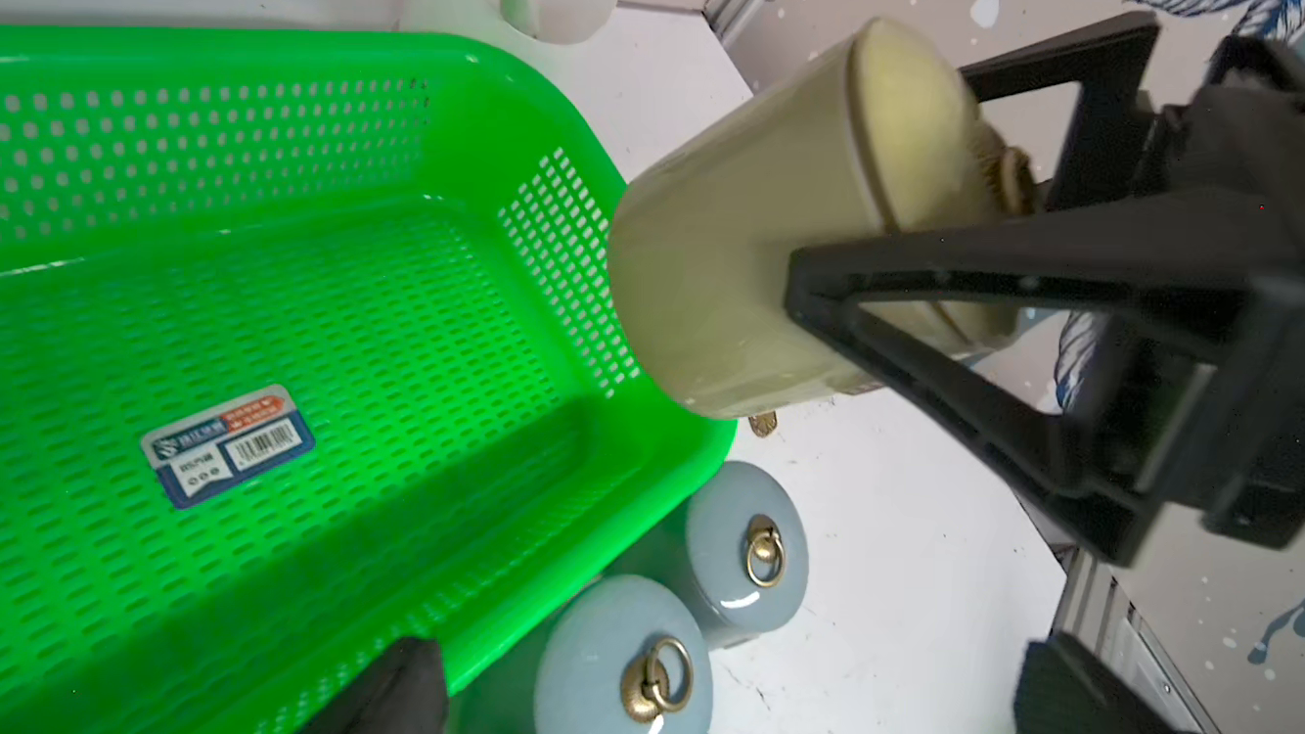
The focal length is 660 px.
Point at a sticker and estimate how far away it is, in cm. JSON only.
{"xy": [248, 435], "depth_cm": 29.7}
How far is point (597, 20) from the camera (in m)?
0.429
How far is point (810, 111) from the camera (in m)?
0.137
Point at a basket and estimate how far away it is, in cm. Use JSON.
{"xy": [131, 232], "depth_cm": 29.7}
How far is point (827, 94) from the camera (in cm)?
13.5
